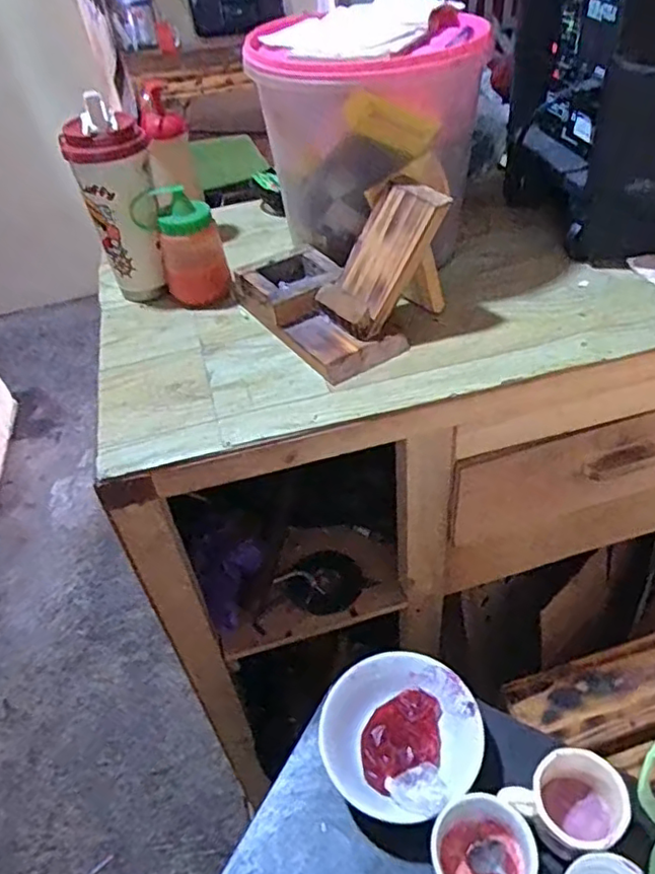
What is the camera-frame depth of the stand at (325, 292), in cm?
66.7
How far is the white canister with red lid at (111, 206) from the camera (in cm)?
71.2
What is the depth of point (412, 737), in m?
0.60
